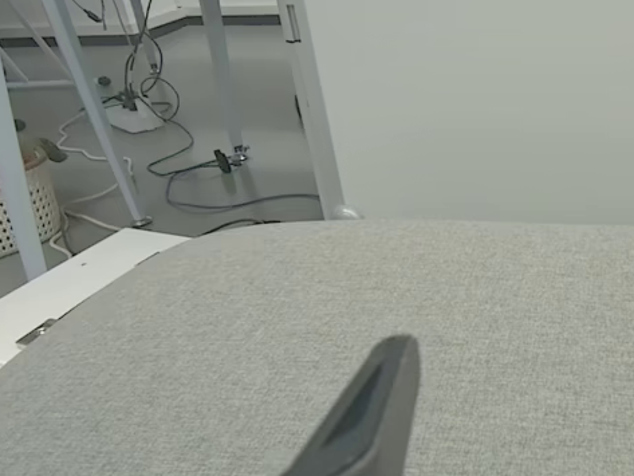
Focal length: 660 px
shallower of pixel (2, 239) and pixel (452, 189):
Pixel (452, 189)
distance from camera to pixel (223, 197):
1.549 meters
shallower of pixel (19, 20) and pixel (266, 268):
Pixel (266, 268)
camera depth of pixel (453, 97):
0.645 meters
